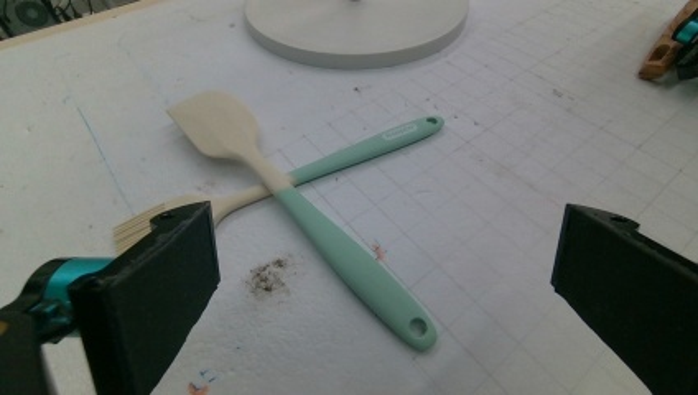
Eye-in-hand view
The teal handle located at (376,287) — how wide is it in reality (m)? Approx. 0.017 m
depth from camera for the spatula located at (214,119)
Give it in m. Approx. 0.221 m
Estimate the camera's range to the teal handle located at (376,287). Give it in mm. Approx. 161 mm
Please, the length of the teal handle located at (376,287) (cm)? Approx. 10.7 cm
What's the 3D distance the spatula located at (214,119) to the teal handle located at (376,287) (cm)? Approx. 14.4 cm
